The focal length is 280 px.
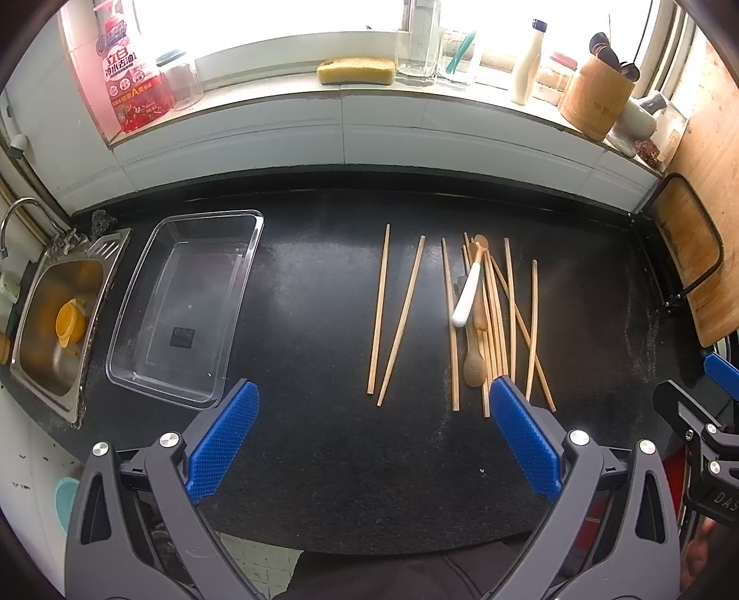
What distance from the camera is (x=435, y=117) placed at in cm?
33.4

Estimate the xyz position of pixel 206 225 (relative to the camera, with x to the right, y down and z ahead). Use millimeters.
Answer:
(-253, -114, 374)

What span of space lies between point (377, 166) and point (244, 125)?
0.723 feet

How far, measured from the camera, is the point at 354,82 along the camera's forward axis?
303 millimetres

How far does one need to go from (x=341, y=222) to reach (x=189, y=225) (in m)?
0.24

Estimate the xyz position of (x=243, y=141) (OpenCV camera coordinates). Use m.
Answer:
(-0.198, -0.247, 0.362)

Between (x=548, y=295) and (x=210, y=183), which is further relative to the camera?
(x=210, y=183)

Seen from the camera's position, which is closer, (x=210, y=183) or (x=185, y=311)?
(x=185, y=311)

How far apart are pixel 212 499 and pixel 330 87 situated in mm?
544

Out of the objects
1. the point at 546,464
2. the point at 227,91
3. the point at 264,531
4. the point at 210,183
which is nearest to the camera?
the point at 546,464

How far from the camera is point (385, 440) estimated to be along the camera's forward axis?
0.926 feet

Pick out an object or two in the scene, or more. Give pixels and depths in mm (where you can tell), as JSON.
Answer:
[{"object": "white-handled utensil", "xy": [469, 296], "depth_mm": 338}, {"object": "black tabletop", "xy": [324, 300], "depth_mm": 355}, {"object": "clear plastic tray", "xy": [139, 296]}, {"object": "wooden spoon", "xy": [475, 365], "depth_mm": 312}, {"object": "yellow cup", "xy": [69, 321]}]

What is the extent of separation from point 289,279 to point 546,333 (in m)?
0.36

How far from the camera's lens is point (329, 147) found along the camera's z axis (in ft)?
1.27

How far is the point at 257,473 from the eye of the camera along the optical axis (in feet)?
0.84

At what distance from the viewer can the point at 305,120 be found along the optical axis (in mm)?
342

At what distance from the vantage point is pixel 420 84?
307mm

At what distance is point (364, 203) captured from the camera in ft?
1.41
